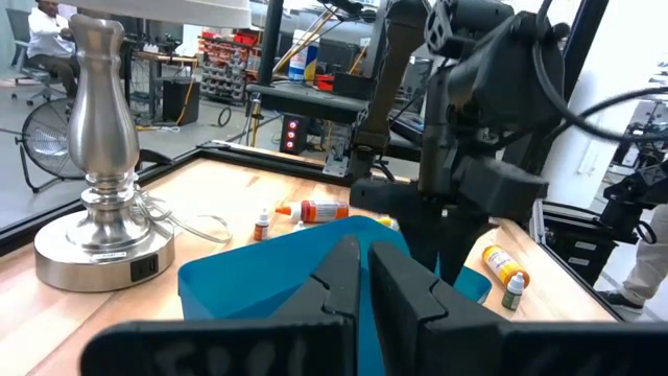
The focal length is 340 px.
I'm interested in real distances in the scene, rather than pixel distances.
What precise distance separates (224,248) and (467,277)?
13.23 inches

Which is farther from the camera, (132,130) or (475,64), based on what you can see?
(132,130)

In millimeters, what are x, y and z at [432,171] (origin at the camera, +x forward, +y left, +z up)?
(296, -84, 17)

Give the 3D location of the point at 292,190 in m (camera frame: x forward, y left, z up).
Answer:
(0.760, 0.099, 0.002)

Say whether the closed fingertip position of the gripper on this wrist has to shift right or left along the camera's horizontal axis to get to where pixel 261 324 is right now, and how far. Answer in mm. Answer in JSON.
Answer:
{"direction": "left", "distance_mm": 18}

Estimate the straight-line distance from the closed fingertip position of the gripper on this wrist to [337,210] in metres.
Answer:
0.505

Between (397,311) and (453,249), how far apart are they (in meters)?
0.254

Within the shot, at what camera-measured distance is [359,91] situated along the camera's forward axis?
1.212 metres

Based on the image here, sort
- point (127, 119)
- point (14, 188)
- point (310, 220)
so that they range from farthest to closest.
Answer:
point (14, 188), point (310, 220), point (127, 119)

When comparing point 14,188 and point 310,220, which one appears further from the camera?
point 14,188

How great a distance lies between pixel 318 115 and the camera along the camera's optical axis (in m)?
1.052

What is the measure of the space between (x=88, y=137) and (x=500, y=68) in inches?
14.99

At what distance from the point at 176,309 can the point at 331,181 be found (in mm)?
549

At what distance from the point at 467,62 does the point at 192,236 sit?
0.437m

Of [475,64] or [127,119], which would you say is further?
[127,119]

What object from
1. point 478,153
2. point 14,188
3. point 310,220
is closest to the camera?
point 478,153

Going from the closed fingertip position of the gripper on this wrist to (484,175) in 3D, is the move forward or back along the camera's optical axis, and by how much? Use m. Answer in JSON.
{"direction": "forward", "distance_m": 0.147}

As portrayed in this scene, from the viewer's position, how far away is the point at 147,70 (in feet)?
12.368

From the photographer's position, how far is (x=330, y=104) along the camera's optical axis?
3.370 ft

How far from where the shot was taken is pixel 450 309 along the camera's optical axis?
0.204ft

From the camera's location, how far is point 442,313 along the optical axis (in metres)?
0.060

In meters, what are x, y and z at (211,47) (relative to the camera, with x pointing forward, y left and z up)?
(4.374, 1.636, 1.874)

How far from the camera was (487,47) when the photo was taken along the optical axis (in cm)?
22.9

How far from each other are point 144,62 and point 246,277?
4.246 meters

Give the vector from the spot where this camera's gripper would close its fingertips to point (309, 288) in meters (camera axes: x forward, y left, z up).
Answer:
(-0.041, 0.016, -0.001)

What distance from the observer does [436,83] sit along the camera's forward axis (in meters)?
0.296

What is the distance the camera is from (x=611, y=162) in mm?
2926
